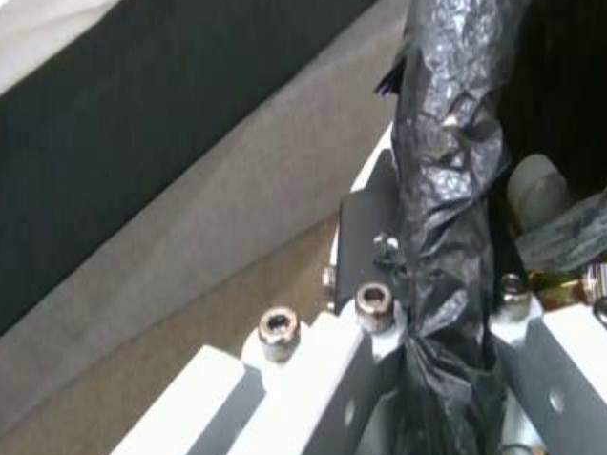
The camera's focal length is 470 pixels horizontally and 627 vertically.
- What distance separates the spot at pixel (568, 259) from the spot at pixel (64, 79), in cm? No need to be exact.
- approximately 29 centimeters
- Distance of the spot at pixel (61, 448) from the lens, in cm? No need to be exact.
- approximately 51 centimeters
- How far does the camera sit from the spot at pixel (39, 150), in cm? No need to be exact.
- approximately 31 centimeters
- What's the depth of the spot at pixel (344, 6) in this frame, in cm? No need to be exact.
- approximately 40 centimeters
